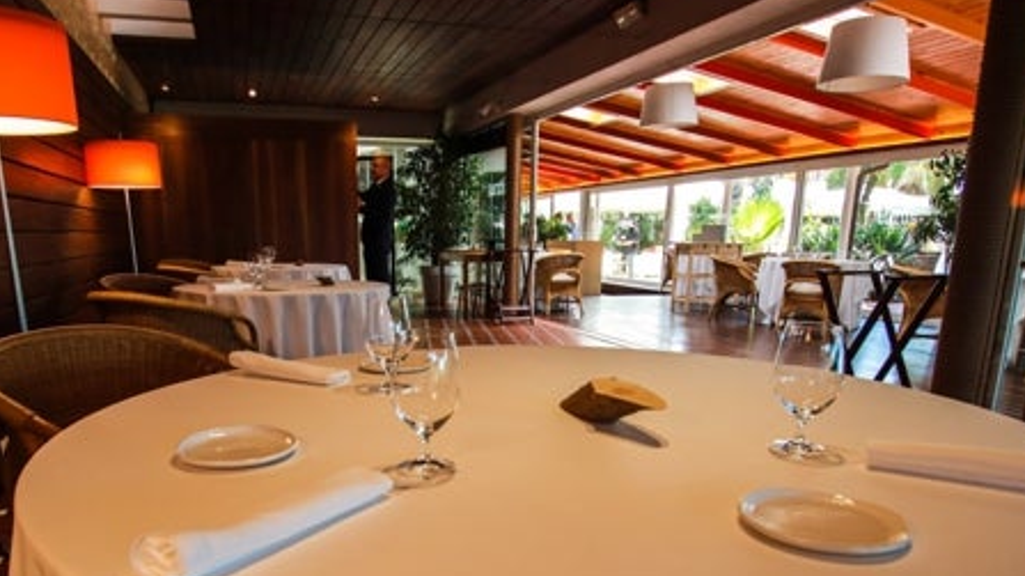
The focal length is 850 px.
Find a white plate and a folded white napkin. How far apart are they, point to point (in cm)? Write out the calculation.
White plate: pixel (824, 522), depth ≈ 78.9 cm
Folded white napkin: pixel (251, 535), depth ≈ 73.8 cm
Gap in the image plane ≈ 52.3 cm
Depth gap = 78.9 − 73.8 = 5.1 cm
Straight-line distance = √(gap in the image plane² + depth gap²) = √(52.3² + 5.1²) = 52.5 cm
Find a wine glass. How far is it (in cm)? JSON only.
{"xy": [427, 411], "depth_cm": 93.2}
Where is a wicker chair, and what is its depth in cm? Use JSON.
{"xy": [76, 375], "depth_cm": 169.0}
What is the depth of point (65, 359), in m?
1.671
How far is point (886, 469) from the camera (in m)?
0.933
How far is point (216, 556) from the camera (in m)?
0.705
